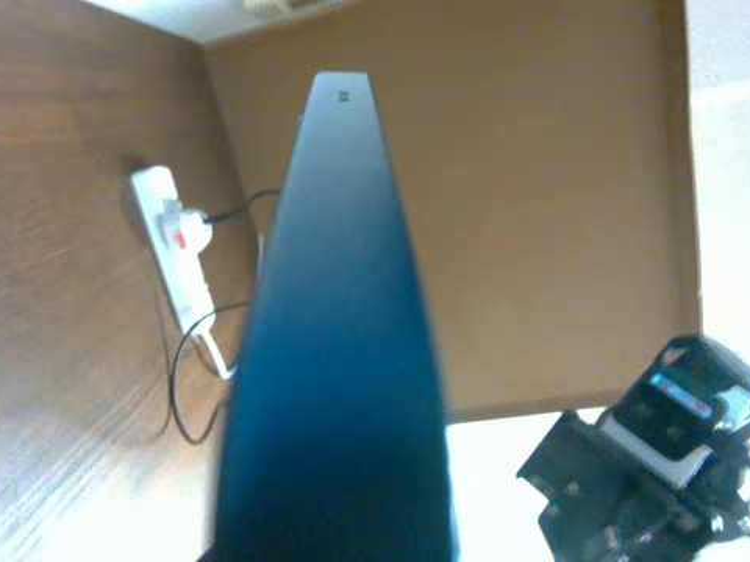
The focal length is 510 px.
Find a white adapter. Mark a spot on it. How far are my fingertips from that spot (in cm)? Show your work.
Where the fingertips would meet: at (338, 461), depth ≈ 9.5 cm
White adapter: at (180, 233), depth ≈ 58.0 cm
Forward = object depth - fingertip depth = 58.0 - 9.5 = 48.5 cm
Right of the fingertips ≈ -18.5 cm
Down from the fingertips ≈ -8.9 cm
Distance = √(forward² + right² + down²) = √(48.5² + (-18.5)² + (-8.9)²) = 52.7 cm
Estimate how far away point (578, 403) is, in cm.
103.1
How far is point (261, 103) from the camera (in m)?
0.942
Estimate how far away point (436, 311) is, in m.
1.006
